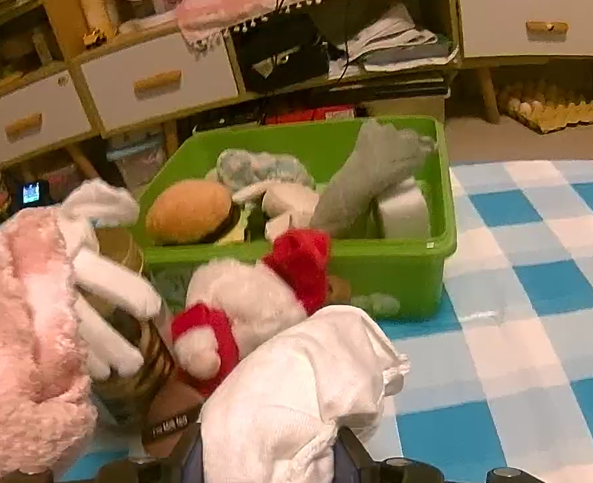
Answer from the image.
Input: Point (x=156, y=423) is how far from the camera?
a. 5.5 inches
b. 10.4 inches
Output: b
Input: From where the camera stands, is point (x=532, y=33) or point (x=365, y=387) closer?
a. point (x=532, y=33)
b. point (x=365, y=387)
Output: b
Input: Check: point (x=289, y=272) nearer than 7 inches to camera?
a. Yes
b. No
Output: b
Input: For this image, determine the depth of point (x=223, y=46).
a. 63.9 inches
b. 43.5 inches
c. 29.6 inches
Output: b
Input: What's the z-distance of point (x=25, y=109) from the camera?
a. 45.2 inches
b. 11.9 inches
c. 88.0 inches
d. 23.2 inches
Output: a
